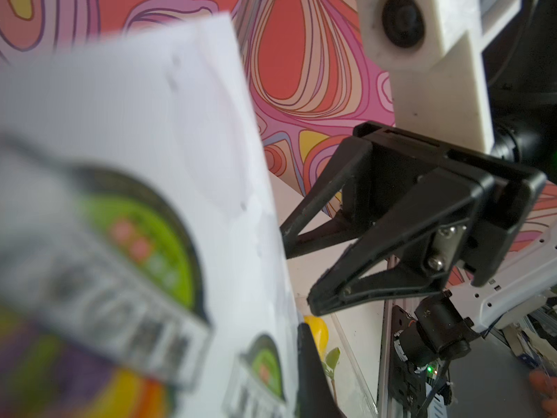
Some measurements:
the spot at 297,52 depth value: 661 mm.
straight-line distance the spot at 533,93 to the spot at 297,52: 647 mm.
the spot at 442,157 depth from viewpoint: 113 mm.
the spot at 398,66 distance to camera: 99 mm.
the spot at 438,242 depth (from camera): 116 mm.
the spot at 294,47 camera range: 660 mm.
depth to the spot at 417,20: 86 mm.
